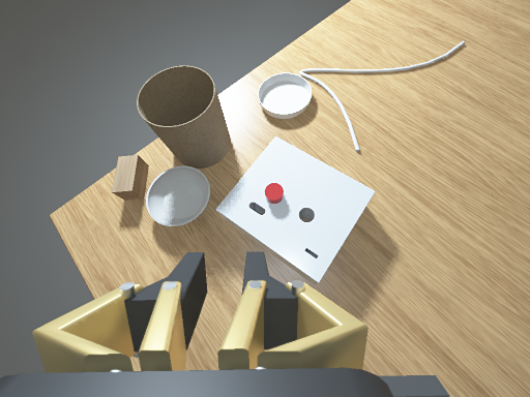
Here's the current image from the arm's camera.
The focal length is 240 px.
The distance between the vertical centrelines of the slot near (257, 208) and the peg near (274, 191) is 0.026 m.
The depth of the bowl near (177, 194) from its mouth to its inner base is 0.018 m.
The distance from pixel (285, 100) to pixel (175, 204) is 0.237 m.
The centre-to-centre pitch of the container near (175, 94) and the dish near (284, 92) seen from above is 0.152 m.
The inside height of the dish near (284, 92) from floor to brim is 0.013 m.
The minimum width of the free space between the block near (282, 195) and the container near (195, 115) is 0.061 m.
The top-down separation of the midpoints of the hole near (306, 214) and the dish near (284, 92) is 0.214 m.
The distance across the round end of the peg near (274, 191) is 0.022 m.
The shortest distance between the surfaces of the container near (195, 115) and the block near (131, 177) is 0.042 m.
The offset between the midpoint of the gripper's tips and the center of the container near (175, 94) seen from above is 0.232 m.
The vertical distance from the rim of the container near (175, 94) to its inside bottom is 0.096 m.
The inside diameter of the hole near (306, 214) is 0.018 m.
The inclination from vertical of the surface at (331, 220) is 90 deg.
